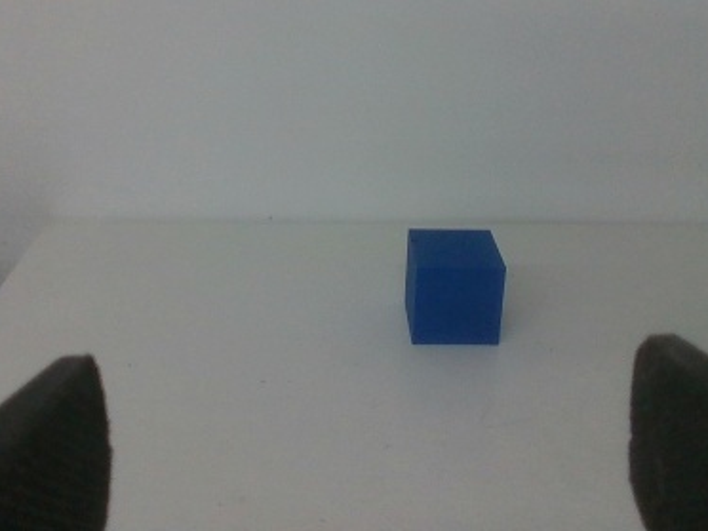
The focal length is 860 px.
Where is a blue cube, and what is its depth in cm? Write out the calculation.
Location: (455, 265)
Edge pixels: (454, 342), (457, 230)
Apparent size = √((457 − 454)² + (342 − 230)²) = 112 px
True size ≈ 6.9 cm
Distance = focal length × true size ÷ apparent size = 860 × 6.9 ÷ 112 = 53.0 cm
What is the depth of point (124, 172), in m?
0.65
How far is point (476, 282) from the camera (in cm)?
48.2
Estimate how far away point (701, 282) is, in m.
0.58
